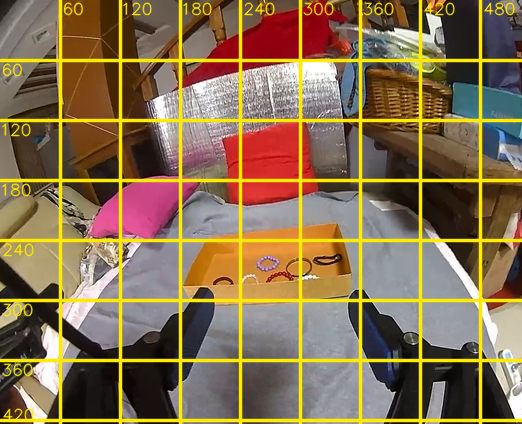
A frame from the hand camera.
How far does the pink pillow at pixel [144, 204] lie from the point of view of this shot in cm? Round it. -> Approx. 76 centimetres.
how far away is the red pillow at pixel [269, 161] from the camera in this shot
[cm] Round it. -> Approx. 104 centimetres.
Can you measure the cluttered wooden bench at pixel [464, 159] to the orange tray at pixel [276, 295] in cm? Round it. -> Approx. 51 centimetres.
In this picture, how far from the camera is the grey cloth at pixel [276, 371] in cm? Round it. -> Approx. 32 centimetres.
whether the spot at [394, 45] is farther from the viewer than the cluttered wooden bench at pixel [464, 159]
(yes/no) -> Yes.
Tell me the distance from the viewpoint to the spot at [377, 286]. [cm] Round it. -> Approx. 43 centimetres.
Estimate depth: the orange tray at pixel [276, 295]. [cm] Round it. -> Approx. 45 centimetres.
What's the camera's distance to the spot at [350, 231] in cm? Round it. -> Approx. 63 centimetres.
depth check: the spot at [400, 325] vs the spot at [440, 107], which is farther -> The spot at [440, 107].
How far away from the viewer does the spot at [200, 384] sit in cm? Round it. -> Approx. 32 centimetres.
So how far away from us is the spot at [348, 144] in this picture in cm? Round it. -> Approx. 110 centimetres.
